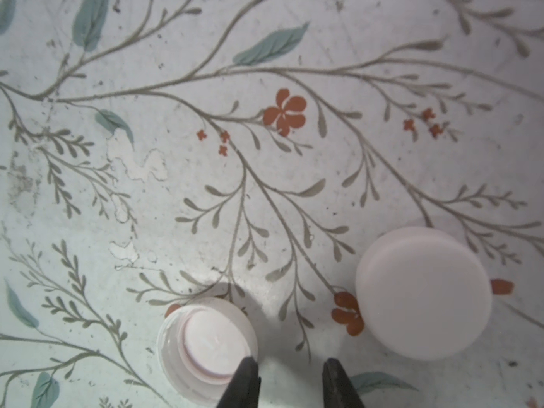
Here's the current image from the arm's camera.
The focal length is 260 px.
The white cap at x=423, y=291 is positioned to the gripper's right.
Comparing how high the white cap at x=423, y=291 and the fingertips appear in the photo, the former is higher.
